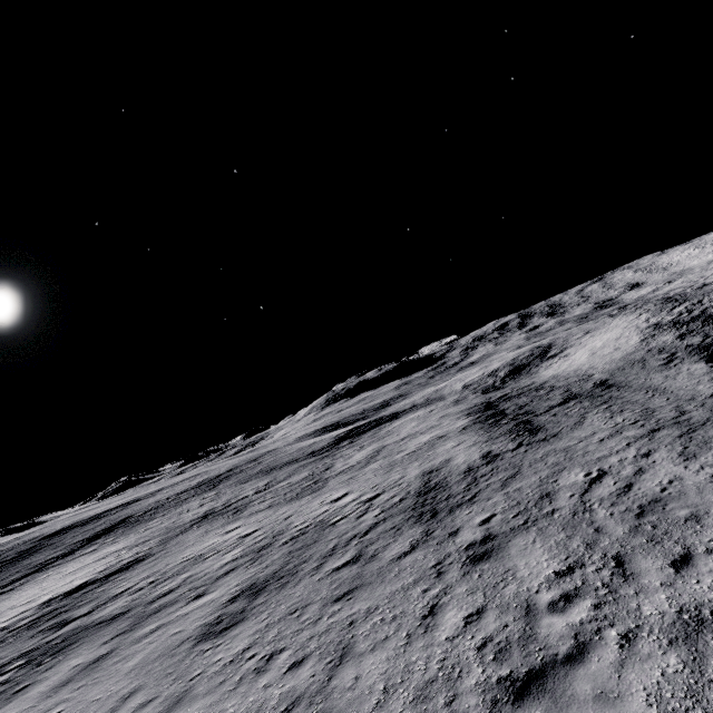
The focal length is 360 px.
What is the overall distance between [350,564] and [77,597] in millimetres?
19830

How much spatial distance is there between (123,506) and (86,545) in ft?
57.8

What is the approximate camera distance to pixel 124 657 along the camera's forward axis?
11516 millimetres

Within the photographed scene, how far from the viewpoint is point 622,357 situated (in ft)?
94.8

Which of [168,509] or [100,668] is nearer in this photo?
[100,668]

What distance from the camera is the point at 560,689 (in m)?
5.32

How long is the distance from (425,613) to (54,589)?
98.6 ft

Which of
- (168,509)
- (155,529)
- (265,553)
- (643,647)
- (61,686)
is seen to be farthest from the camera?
(168,509)

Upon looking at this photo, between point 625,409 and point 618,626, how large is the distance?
14.6 meters

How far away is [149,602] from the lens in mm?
15773

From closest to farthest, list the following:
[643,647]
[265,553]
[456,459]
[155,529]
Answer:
[643,647], [265,553], [456,459], [155,529]

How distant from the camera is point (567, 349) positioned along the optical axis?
43.8 meters

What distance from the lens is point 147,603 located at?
51.6ft

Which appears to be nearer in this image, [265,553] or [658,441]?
[658,441]

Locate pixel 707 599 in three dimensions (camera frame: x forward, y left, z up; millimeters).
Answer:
(5898, -5815, -4028)

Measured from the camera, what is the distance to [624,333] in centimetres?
3712

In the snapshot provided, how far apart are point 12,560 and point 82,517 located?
1421cm

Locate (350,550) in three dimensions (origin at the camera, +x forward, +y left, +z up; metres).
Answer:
(13.09, 0.23, -7.14)

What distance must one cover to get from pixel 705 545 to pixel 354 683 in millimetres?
7431

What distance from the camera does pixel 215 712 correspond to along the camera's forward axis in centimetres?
747

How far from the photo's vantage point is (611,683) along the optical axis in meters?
5.14

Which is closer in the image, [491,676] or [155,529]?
[491,676]

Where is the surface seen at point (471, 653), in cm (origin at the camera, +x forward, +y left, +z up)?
(655, -212, -545)
